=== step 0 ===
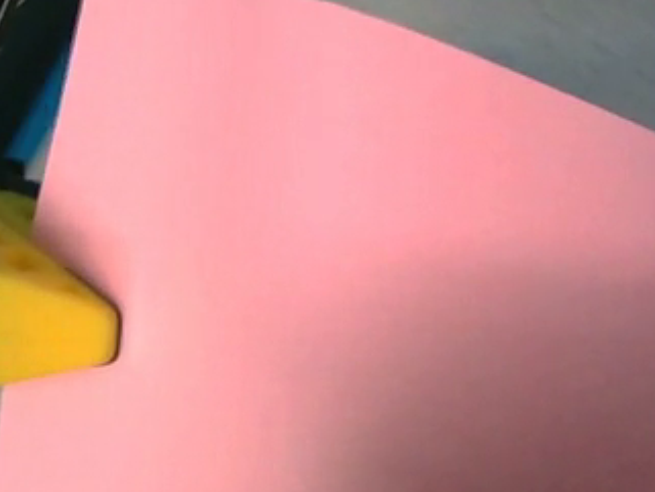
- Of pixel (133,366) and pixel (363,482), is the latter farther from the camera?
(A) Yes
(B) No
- B
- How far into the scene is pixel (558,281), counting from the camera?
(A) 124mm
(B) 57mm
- A
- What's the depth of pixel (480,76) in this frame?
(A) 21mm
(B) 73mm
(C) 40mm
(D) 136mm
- D
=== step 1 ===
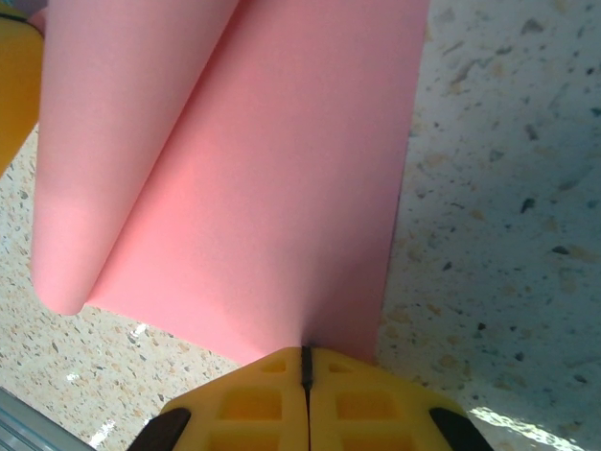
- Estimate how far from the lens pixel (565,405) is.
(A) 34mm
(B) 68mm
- B
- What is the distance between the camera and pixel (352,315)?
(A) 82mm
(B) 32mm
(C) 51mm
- A
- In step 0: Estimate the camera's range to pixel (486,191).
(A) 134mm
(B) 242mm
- A
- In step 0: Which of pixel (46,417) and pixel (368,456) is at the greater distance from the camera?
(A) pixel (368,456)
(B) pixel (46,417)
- B
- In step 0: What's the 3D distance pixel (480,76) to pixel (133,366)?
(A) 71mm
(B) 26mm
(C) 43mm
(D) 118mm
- D
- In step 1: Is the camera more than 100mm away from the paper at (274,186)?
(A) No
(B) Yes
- A
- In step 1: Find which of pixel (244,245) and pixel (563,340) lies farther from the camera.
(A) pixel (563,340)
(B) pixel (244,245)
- B
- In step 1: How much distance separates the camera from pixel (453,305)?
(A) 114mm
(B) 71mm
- B
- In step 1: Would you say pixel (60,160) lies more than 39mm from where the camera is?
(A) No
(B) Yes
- B
